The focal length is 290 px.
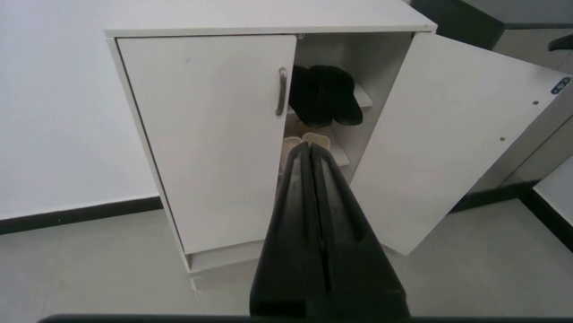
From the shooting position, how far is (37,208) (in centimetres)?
86.0

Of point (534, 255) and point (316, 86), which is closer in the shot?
point (316, 86)

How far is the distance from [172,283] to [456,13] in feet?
3.204

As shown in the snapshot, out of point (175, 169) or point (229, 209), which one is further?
point (229, 209)

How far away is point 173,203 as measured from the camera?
588 mm

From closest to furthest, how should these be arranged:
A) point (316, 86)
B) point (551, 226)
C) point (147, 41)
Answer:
point (147, 41) < point (316, 86) < point (551, 226)

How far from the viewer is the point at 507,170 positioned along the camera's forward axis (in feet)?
3.236

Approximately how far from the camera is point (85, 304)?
791 mm

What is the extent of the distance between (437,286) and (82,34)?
46.08 inches

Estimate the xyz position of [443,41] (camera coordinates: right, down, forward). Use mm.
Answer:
(254, -196, 470)

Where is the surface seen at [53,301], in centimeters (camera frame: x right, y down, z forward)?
(-62.2, 36.9, 78.8)

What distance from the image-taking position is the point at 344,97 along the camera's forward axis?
2.047 feet

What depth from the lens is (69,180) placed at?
81.8cm

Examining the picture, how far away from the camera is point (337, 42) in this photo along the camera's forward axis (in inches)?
29.07

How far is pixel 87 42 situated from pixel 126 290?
2.114 feet

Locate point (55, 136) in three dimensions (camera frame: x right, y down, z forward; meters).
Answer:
(-0.557, -0.067, 0.711)

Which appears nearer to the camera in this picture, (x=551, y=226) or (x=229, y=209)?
(x=229, y=209)

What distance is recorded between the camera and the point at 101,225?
3.074 feet

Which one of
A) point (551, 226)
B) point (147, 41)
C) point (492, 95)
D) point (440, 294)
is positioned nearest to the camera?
point (147, 41)

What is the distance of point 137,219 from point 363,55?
842mm

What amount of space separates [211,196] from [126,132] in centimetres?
32.6

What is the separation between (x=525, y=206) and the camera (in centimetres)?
125.1

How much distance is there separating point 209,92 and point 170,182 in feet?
0.668
